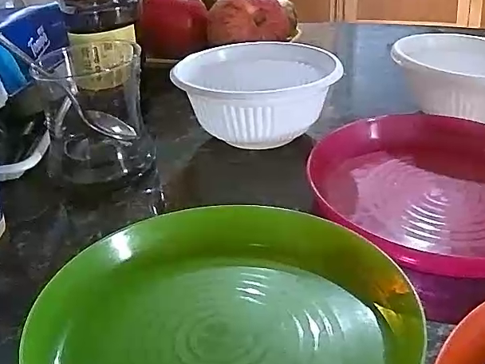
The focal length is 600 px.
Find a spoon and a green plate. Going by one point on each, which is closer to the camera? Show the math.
Spoon: pixel (104, 122), depth ≈ 42.0 cm
Green plate: pixel (224, 346), depth ≈ 29.2 cm
Depths: 29.2 < 42.0
Closer to the camera: green plate
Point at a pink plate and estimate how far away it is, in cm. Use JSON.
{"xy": [447, 194], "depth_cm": 40.1}
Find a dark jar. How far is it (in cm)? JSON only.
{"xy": [100, 10], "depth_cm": 43.6}
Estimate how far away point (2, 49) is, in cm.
39.4
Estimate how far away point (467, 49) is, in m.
0.52
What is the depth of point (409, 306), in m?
0.29
